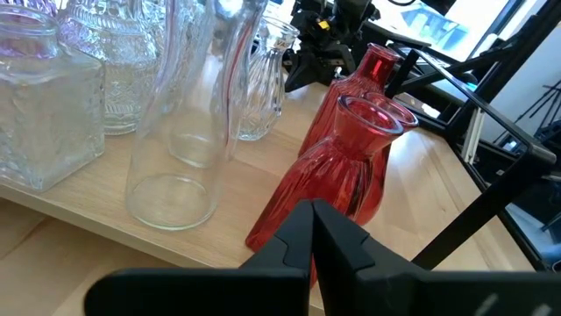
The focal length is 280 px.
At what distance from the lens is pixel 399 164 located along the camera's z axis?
1.551 ft

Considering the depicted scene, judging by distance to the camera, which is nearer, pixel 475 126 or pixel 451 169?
pixel 451 169

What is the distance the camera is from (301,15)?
1.621 feet

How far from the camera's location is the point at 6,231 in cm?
18.5

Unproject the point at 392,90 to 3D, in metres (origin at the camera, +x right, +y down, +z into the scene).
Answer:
(0.253, -0.162, 0.656)

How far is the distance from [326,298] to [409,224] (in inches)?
11.95

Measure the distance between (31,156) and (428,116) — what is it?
763mm

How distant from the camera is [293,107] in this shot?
49.3 cm

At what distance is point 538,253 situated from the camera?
401 millimetres

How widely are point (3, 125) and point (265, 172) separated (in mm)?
218

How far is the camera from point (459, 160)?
1.973 feet

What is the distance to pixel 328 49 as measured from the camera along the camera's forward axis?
19.63 inches

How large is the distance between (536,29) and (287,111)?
21.83 inches

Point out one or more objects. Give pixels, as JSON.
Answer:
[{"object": "red vases", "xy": [346, 167]}]

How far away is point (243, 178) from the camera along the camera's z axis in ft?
0.985

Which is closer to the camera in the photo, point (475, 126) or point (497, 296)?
point (497, 296)

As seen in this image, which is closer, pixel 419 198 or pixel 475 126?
pixel 419 198

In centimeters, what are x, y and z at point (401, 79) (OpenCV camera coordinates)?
(26.5, -18.3, 63.5)
